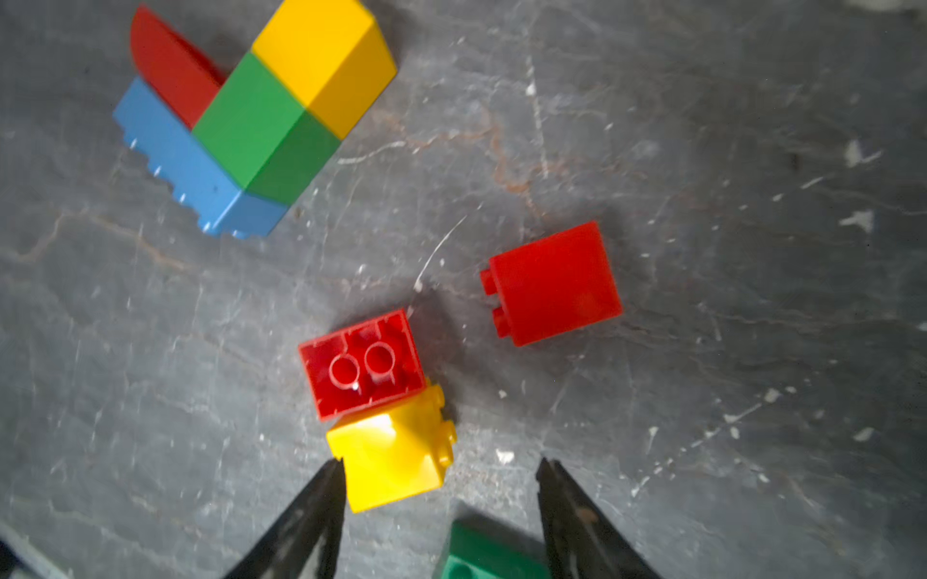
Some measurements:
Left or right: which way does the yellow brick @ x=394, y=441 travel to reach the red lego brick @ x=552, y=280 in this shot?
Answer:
Right
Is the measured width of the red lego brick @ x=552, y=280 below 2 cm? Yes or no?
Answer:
No
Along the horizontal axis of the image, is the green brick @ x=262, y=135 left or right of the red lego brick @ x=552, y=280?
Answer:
Left
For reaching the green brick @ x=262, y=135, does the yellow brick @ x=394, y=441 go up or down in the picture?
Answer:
Up
